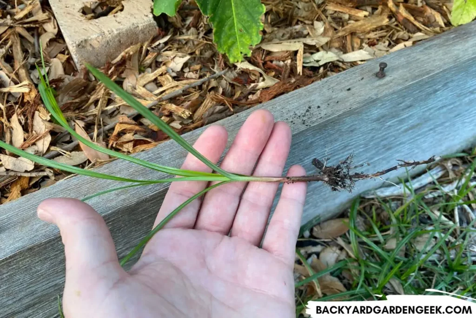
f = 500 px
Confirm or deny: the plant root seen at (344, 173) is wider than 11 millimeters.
yes
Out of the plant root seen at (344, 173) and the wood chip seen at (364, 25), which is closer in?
plant root
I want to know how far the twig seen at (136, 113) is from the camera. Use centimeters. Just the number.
42.2
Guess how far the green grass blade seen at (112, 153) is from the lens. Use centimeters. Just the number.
32.1
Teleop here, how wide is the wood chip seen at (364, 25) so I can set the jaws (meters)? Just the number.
0.011
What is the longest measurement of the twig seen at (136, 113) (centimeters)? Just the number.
17.0
